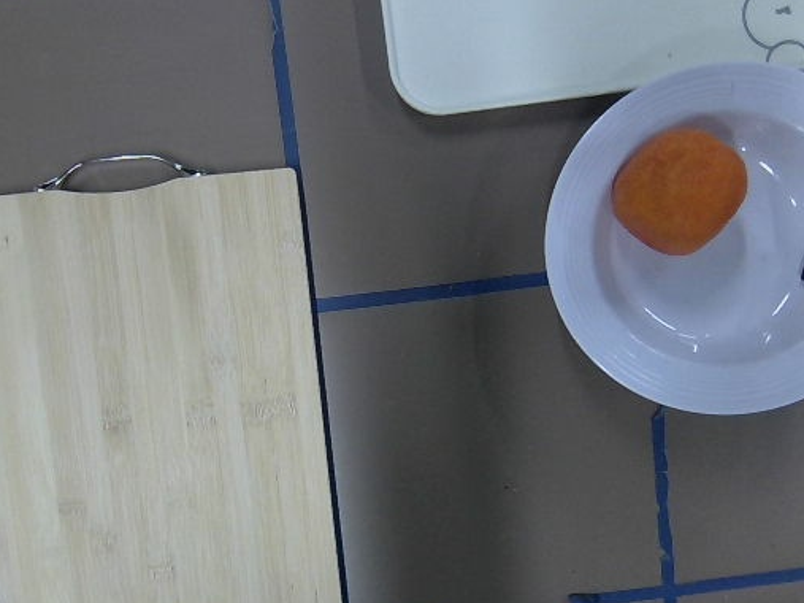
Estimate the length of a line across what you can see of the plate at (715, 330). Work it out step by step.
Actual span ≈ 22.6 cm
Opposite edges: (701, 67), (701, 411)
Apparent span = 411 - 67 = 344 px
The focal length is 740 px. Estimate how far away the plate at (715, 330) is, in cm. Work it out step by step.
Distance = focal length × actual span / apparent span = 740 × 22.6 / 344 = 48.6 cm
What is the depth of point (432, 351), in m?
0.521
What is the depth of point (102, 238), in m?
0.501
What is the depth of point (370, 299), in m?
0.516
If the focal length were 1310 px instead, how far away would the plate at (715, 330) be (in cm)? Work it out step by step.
Distance = focal length × actual span / apparent span = 1310 × 22.6 / 344 = 86.1 cm
